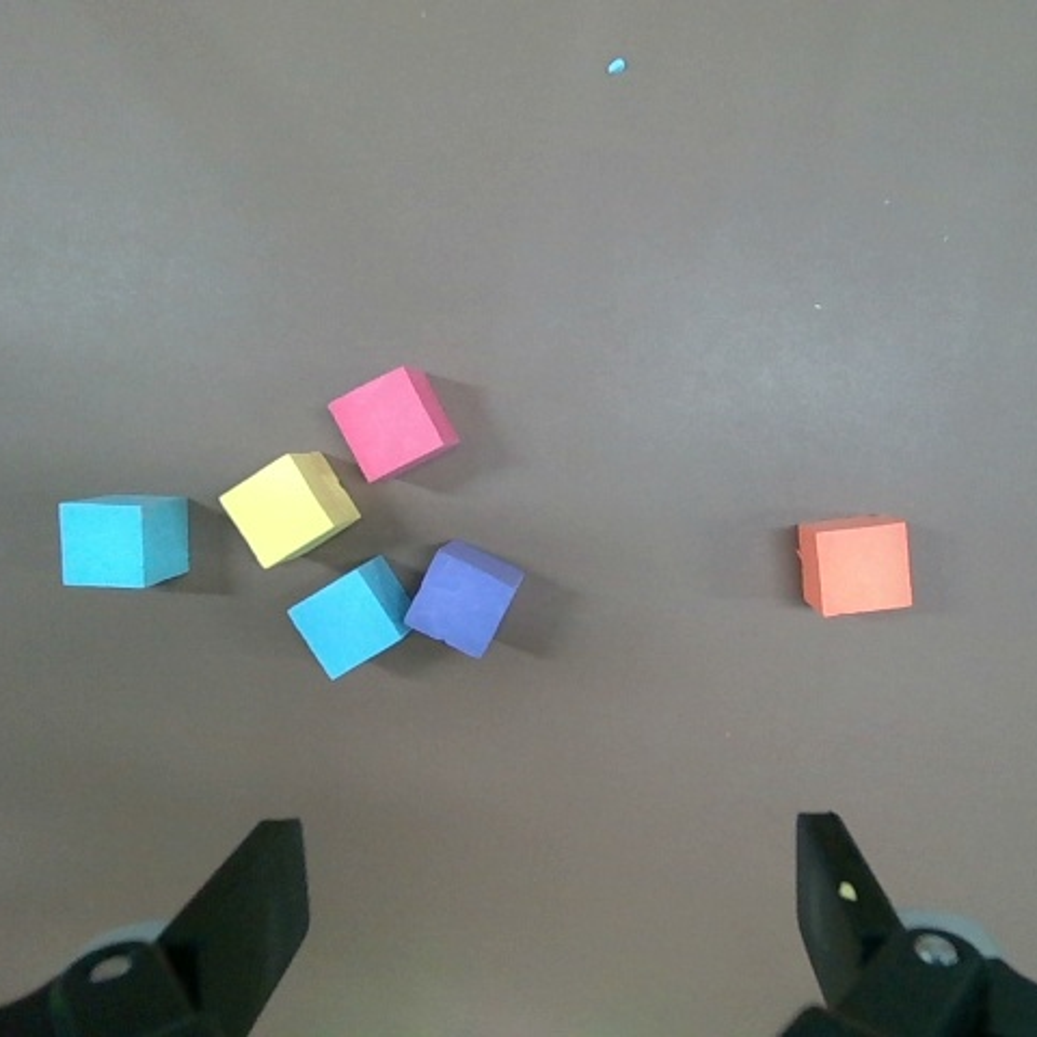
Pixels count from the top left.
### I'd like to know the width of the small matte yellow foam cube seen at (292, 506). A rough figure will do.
The estimated width of the small matte yellow foam cube seen at (292, 506) is 7 centimeters.

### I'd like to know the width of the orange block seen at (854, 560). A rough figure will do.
The estimated width of the orange block seen at (854, 560) is 7 centimeters.

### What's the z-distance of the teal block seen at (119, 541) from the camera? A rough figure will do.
The teal block seen at (119, 541) is at a depth of 58 centimeters.

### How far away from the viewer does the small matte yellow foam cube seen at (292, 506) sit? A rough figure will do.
The small matte yellow foam cube seen at (292, 506) lies at roughly 57 centimeters from the camera.

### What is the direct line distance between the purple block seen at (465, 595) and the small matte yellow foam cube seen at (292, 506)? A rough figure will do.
Between the purple block seen at (465, 595) and the small matte yellow foam cube seen at (292, 506), the distance is 13 centimeters.

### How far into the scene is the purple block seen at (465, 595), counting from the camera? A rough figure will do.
The estimated depth of the purple block seen at (465, 595) from the camera is 58 centimeters.

